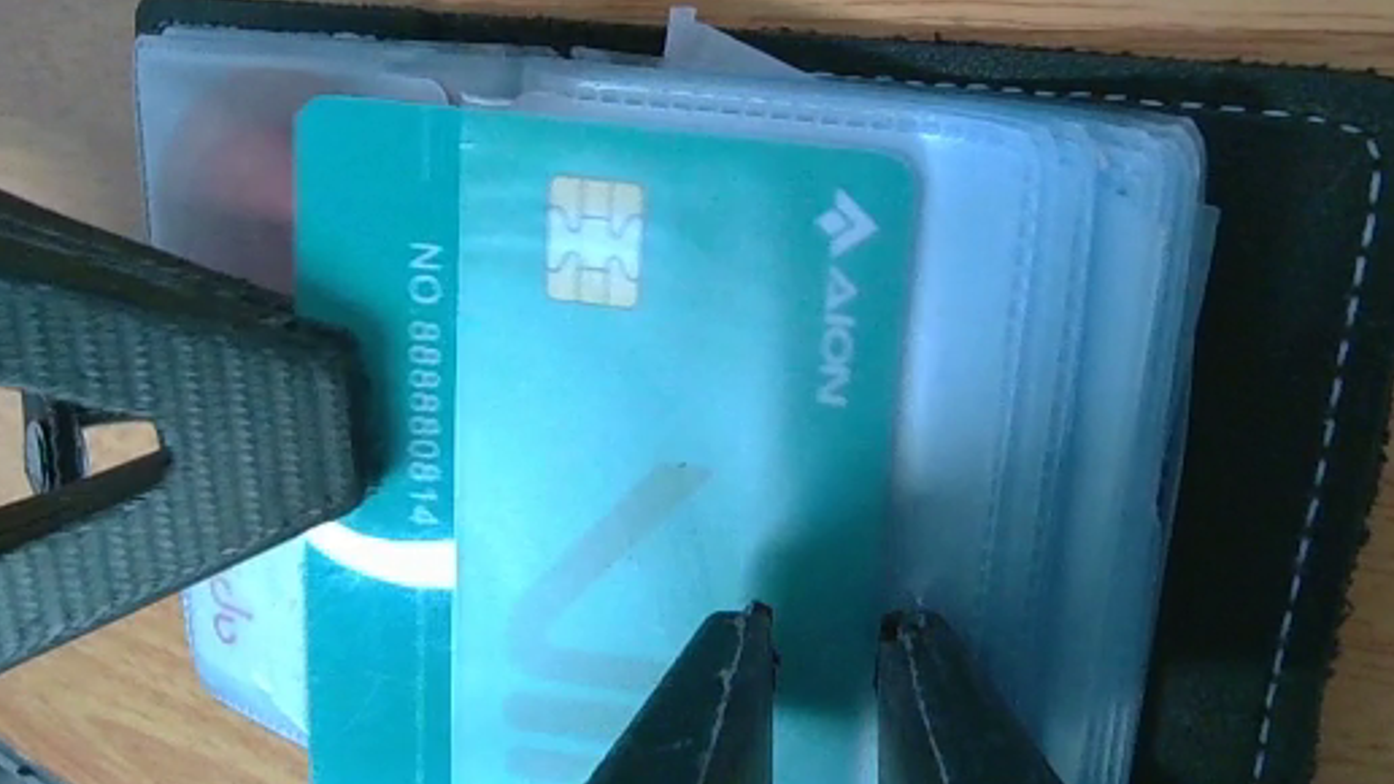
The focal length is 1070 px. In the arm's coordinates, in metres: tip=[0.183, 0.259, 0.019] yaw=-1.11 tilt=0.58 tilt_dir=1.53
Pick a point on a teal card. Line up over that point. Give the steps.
Teal card: pixel (644, 328)
Where the gripper would land: (825, 669)
Error right in the picture ≈ -0.014 m
Error up in the picture ≈ 0.031 m
Picture right, in the arm's axes = (cos(yaw), sin(yaw)) = (cos(-1.11), sin(-1.11)) = (0.445, -0.896)
Picture up, in the arm's axes = (-sin(yaw), cos(yaw)) = (0.896, 0.445)
Move = error right · picture right + error up · picture up = -0.014 · (0.445, -0.896) + 0.031 · (0.896, 0.445) = (0.022, 0.026) m
Goal = tip + move = (0.183, 0.259) + (0.022, 0.026) = (0.205, 0.285) m
Distance to move = √(0.022² + 0.026²) = 0.034 m
Lined up already (within 0.02 m)? 0.034 ≥ 0.02, so no
